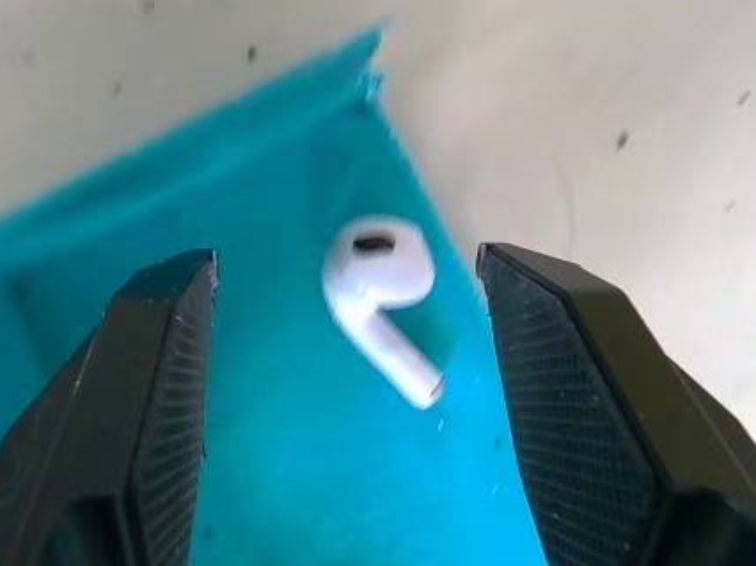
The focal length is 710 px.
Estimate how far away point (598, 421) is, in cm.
6.6
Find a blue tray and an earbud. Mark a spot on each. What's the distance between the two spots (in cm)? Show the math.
Blue tray: pixel (357, 510), depth ≈ 12.8 cm
Earbud: pixel (378, 265), depth ≈ 11.5 cm
Difference across the image ≈ 4.6 cm
Depth difference = 12.8 - 11.5 = 1.3 cm
Straight-line distance = sqrt(difference across the image^2 + depth difference^2) = sqrt(4.6^2 + 1.3^2) = 4.8 cm
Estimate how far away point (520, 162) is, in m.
0.14
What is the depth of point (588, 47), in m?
0.14
